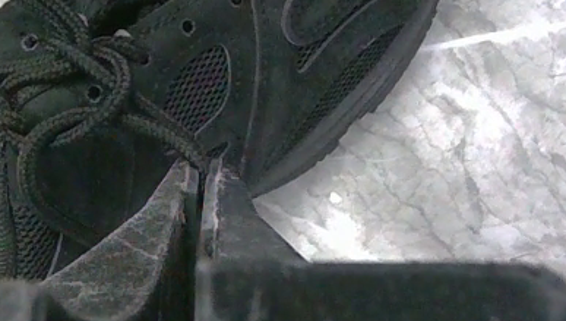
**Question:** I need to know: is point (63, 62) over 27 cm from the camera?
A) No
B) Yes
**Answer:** A

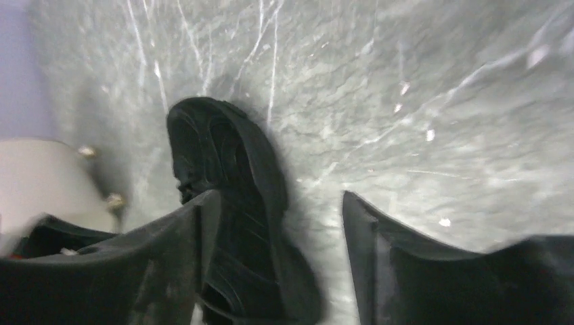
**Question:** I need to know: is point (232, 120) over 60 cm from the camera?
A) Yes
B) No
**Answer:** B

